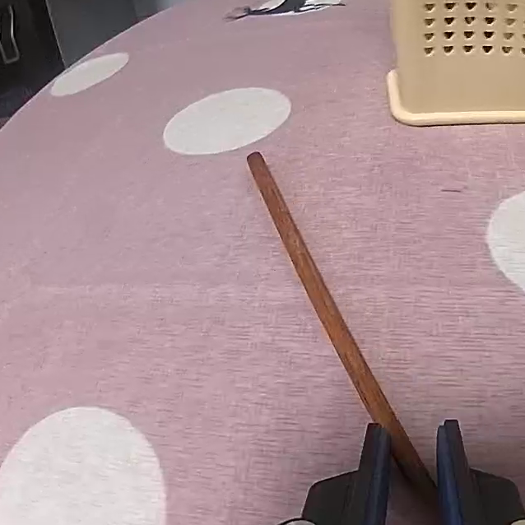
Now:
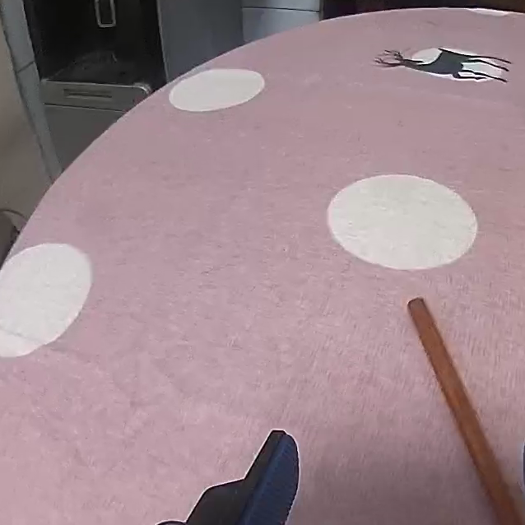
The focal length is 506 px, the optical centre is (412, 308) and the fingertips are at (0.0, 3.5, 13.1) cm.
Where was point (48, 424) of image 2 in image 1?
out of view
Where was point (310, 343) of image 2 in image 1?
[136, 221]
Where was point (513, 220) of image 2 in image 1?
[323, 97]
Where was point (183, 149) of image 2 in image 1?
[58, 122]
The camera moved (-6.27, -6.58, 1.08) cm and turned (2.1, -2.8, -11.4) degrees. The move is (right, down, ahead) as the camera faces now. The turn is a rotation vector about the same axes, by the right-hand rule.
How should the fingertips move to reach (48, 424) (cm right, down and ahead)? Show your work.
Same point in image 1: out of view, so can't triangulate
Estimated depth ≈ 15.3 cm
Right of the camera ≈ -14.0 cm
Down from the camera ≈ 4.4 cm
From the fingertips = (right, down, depth) - fingertips = (-14.0, 4.4, 15.3) - (0.0, 3.5, 13.1) = (-14.0, 0.9, 2.2) cm
Is that point where the fingertips would close? no
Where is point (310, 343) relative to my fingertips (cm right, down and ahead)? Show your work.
Same point in image 1: (136, 221)
Lens distortion: too large to triangulate
Estimated depth ≈ 19.0 cm
Right of the camera = (x - centre x) · depth / focal length = (310 - 412) · 19.0 / 506 = -3.8 cm
Down from the camera = (y - centre y) · depth / focal length = (343 - 308) · 19.0 / 506 = 1.3 cm
From the fingertips = (right, down, depth) - fingertips = (-3.8, 1.3, 19.0) - (0.0, 3.5, 13.1) = (-3.8, -2.2, 5.9) cm
Is that point where the fingertips would close? no
